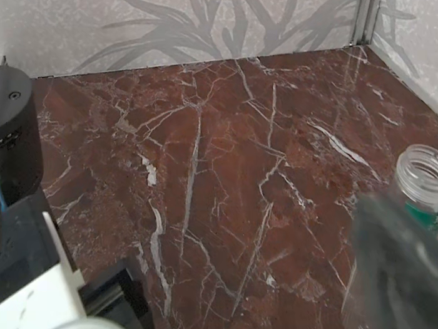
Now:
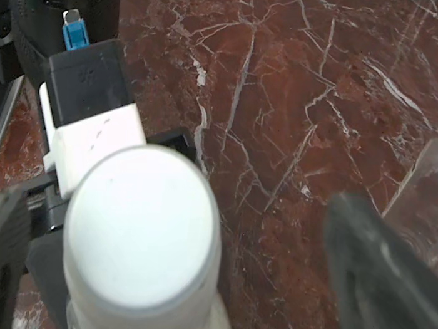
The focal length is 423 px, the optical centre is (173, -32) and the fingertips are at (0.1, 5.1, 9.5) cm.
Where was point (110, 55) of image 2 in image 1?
[26, 216]
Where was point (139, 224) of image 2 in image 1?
out of view
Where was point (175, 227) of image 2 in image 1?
out of view
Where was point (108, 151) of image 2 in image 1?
out of view
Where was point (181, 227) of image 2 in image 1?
out of view
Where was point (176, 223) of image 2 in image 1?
out of view
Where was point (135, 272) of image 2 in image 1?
out of view
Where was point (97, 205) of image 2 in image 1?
out of view
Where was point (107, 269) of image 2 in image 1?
out of view
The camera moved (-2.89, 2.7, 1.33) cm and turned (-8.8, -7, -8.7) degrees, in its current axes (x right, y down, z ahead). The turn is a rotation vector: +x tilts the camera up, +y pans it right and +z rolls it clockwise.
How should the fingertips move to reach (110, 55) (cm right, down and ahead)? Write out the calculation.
Same point in image 1: (26, 216)
Lens distortion: small, but non-square pixels can throw off triangulation
Depth ~ 16.4 cm
Right of the camera ~ -2.5 cm
Down from the camera ~ 3.1 cm
From the fingertips = (right, down, depth) - fingertips = (-2.5, 3.1, 16.4) - (0.1, 5.1, 9.5) = (-2.6, -2.0, 6.9) cm
If I closed now, would that point be between the fingertips? no
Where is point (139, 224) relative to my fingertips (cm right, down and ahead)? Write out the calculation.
Same point in image 1: out of view, so can't triangulate
Depth ~ 10.5 cm
Right of the camera ~ -0.8 cm
Down from the camera ~ 5.9 cm
From the fingertips = (right, down, depth) - fingertips = (-0.8, 5.9, 10.5) - (0.1, 5.1, 9.5) = (-0.9, 0.8, 1.0) cm
If I closed now, would that point be between the fingertips? maybe
